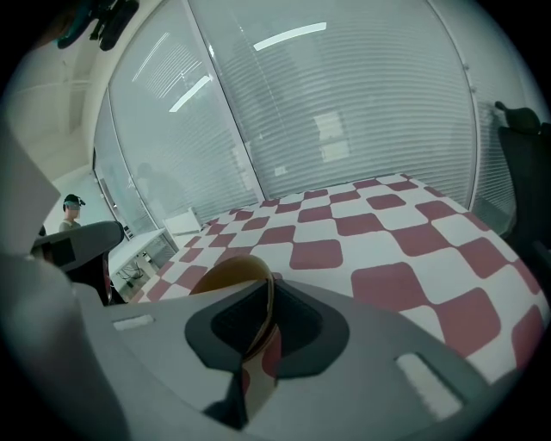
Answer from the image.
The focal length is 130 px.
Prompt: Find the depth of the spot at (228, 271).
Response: about 14.3 cm

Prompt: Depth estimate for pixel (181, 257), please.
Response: about 35.0 cm

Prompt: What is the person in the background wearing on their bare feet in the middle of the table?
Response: Nobody is on the table

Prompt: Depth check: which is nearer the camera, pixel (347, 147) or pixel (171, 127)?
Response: pixel (347, 147)

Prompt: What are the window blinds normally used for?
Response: Blocking light and giving privacy

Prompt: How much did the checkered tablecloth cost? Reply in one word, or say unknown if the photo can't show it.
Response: Unknown

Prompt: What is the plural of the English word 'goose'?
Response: Geese

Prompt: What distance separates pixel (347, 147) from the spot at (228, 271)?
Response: about 48.2 cm

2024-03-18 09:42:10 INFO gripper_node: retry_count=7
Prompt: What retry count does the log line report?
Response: The log line reports a retry count of 7.

